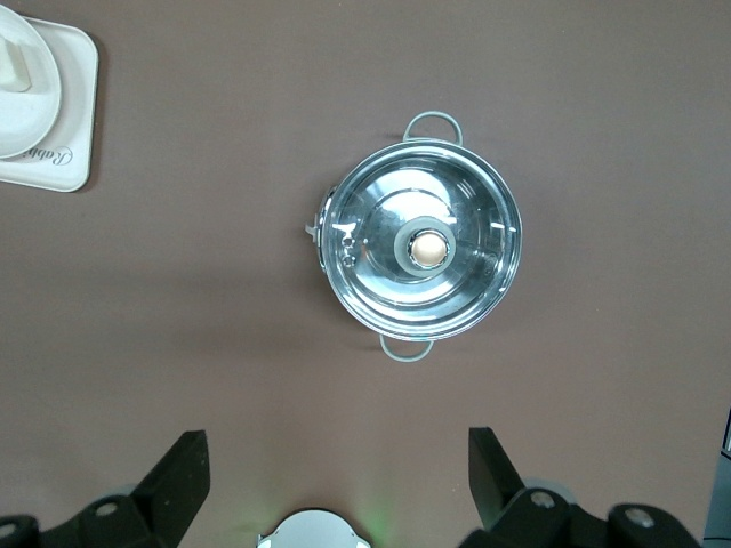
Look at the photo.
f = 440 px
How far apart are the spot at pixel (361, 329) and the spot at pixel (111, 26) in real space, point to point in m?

0.548 m

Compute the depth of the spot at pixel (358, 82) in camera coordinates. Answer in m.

0.619 m

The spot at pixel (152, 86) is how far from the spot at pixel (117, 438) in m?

0.539 m

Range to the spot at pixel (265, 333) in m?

0.675 m

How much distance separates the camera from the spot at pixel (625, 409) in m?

0.715 m

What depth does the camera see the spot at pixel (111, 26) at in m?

0.597 m

